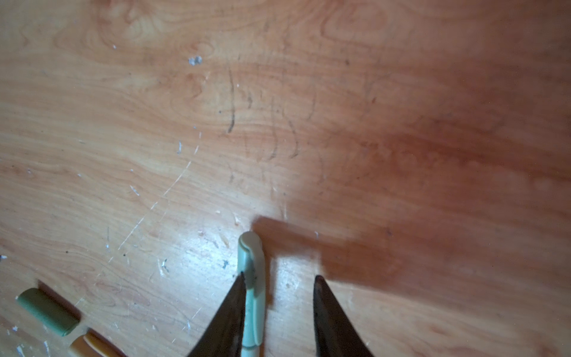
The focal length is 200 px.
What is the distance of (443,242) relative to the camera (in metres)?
0.085

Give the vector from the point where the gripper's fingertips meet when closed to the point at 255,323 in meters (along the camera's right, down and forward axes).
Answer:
(-0.014, 0.026, 0.016)

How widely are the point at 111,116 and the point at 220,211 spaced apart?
0.300 feet

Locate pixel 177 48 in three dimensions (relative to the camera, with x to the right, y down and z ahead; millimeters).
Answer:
(-54, -62, 105)

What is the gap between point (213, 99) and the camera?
10.4 cm

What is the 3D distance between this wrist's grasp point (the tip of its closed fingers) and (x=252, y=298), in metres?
0.022

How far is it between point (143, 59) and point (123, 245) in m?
0.118

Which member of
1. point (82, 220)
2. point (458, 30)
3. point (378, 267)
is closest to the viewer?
point (458, 30)

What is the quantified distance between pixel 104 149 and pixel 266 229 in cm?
12.0

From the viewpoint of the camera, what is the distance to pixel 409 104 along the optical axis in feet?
0.264

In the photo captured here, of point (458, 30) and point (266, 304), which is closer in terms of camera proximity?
point (458, 30)

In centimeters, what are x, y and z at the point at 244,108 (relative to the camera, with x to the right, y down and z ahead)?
(-1.8, -3.1, 10.0)

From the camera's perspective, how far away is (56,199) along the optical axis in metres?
0.157

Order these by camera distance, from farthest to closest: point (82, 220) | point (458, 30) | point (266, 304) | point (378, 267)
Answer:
point (82, 220)
point (266, 304)
point (378, 267)
point (458, 30)

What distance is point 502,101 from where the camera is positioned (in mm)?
72

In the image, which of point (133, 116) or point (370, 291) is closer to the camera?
point (370, 291)

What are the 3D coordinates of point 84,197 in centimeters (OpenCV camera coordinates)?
(-14.4, 1.6, 14.7)

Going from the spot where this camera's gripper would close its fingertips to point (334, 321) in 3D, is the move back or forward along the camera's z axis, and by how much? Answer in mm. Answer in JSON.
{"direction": "back", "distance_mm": 28}

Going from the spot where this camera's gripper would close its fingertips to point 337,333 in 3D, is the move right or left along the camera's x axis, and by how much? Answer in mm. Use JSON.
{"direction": "right", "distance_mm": 18}

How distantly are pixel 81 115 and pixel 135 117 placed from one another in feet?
0.156

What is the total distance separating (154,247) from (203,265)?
0.039m

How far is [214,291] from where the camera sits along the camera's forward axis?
0.412ft

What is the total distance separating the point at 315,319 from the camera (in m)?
0.089

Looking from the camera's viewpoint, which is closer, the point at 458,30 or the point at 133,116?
the point at 458,30

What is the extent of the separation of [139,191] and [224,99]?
3.26 inches

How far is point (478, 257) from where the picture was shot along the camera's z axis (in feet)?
0.269

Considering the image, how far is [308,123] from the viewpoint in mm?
93
